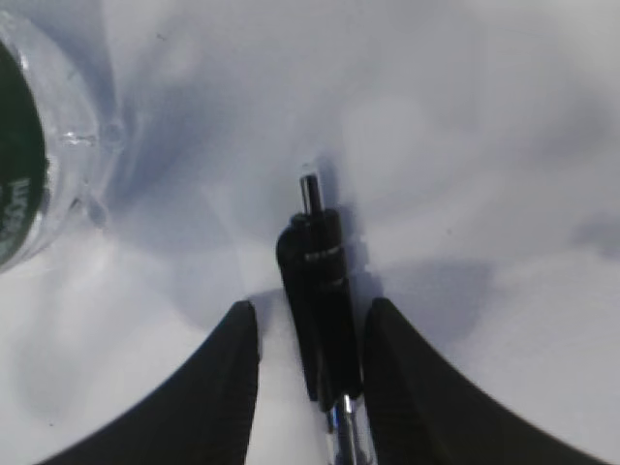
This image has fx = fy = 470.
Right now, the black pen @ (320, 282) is 15 mm from the gripper tips.
